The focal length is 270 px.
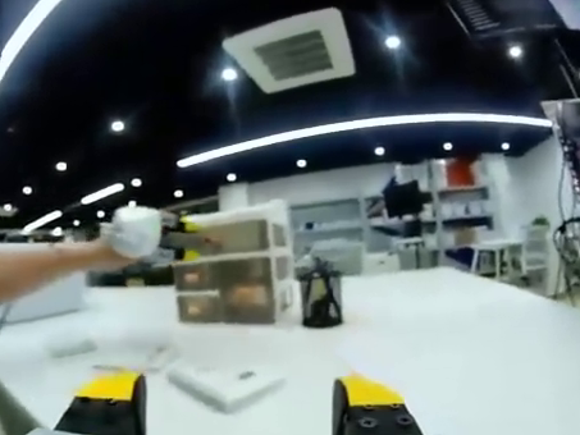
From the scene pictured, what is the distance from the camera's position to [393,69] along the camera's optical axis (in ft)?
8.62

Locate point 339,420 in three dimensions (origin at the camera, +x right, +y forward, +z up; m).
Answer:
(0.023, 0.082, -0.076)

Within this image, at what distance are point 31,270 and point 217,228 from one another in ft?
1.16

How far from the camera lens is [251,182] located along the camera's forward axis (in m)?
5.96

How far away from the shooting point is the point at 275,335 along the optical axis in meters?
0.43

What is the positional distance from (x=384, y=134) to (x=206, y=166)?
3.43 meters

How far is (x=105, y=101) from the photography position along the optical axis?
2.40m

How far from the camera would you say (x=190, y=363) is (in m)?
0.31

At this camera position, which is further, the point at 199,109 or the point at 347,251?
the point at 199,109

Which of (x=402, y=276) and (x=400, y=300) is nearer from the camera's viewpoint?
(x=400, y=300)

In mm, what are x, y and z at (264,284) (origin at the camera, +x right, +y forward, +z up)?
(-47, 492, -125)

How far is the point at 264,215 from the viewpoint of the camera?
501mm

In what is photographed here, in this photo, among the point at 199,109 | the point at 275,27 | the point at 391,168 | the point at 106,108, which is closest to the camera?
the point at 275,27

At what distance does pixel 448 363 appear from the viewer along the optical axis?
0.790 feet

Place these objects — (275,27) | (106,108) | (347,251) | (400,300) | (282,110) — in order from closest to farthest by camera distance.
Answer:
(400,300) < (275,27) < (347,251) < (106,108) < (282,110)

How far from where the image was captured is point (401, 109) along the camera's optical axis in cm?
350.6

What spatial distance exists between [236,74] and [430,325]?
261.1cm

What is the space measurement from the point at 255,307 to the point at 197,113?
10.796 ft

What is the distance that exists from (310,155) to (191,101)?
284.6cm

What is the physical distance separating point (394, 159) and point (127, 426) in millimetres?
5638

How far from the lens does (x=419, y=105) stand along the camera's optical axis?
3366 mm

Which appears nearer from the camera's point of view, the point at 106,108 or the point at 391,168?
the point at 106,108

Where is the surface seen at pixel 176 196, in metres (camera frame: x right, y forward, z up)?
(-2.513, 5.667, 0.518)
